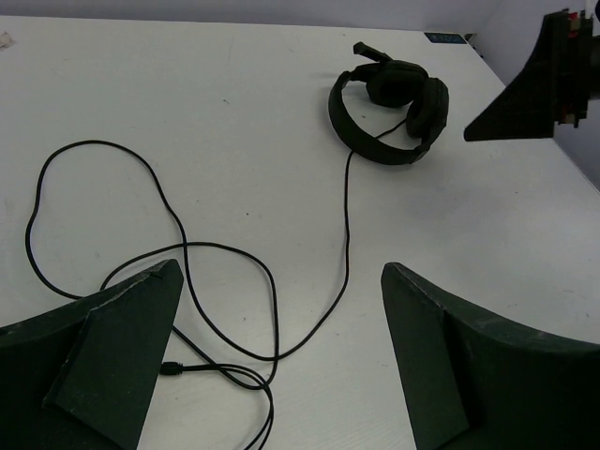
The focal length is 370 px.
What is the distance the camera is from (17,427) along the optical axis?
2.65 inches

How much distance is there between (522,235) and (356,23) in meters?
0.472

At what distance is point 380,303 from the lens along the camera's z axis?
0.403 metres

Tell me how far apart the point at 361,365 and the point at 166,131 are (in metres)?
0.339

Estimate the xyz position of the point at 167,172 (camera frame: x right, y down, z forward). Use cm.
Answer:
(-14.0, -6.3, 40.9)

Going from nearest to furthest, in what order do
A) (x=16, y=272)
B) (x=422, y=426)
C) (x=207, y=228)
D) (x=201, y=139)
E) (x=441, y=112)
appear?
(x=422, y=426)
(x=16, y=272)
(x=207, y=228)
(x=201, y=139)
(x=441, y=112)

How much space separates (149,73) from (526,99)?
0.432 meters

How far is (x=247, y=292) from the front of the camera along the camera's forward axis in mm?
366

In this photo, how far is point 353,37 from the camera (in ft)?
2.172

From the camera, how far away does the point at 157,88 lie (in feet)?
1.528

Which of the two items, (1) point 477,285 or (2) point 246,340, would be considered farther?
(1) point 477,285

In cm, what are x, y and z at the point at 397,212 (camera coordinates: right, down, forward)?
(13.6, -2.1, 47.8)

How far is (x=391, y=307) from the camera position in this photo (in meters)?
0.140

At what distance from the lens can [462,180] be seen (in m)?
0.548

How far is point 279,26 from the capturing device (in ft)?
2.007

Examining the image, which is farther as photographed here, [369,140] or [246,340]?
[369,140]

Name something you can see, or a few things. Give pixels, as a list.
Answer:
- cable [346, 226]

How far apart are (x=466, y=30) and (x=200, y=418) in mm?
911
